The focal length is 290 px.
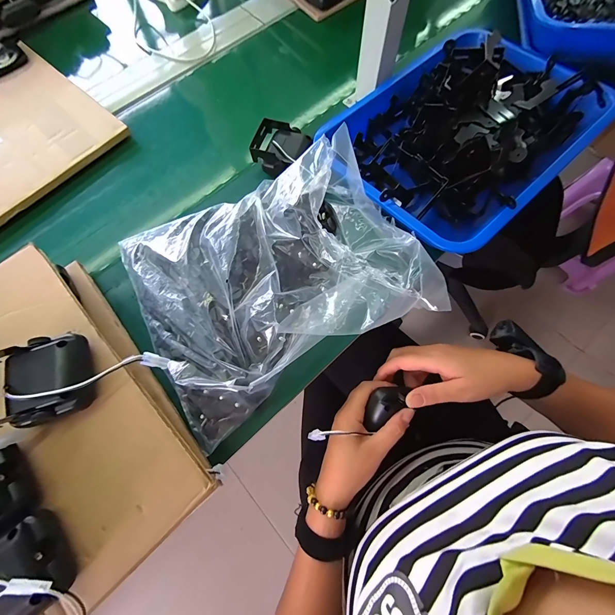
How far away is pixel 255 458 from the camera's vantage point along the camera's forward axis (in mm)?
1025

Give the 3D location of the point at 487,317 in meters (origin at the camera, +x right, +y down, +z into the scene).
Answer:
(0.709, 0.040, 1.145)

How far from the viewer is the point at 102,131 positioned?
45.4 centimetres

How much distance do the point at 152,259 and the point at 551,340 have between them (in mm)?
1365

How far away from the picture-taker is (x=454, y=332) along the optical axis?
3.495 feet

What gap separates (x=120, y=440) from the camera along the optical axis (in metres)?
0.265

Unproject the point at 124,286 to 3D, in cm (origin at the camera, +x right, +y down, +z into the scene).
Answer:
(-24.1, -2.8, 38.3)

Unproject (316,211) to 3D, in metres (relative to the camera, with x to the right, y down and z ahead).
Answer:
(0.010, -0.110, 0.335)

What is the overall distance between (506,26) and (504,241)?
0.478m

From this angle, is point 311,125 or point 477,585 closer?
point 477,585

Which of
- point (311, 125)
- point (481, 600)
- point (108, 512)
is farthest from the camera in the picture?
point (311, 125)

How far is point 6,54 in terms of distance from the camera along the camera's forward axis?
1.672ft

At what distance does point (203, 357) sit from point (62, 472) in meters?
0.151

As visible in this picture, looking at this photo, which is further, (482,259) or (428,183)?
(482,259)

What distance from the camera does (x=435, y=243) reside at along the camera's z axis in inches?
13.06

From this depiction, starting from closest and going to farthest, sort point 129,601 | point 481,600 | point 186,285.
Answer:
1. point 481,600
2. point 186,285
3. point 129,601

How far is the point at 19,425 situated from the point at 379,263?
1.252 ft

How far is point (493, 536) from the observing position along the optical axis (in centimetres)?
20.1

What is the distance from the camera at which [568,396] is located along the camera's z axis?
326 millimetres

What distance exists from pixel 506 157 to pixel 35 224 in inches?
25.33

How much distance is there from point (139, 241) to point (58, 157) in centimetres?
22.5

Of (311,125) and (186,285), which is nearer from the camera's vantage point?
(186,285)

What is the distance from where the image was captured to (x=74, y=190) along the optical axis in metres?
0.443
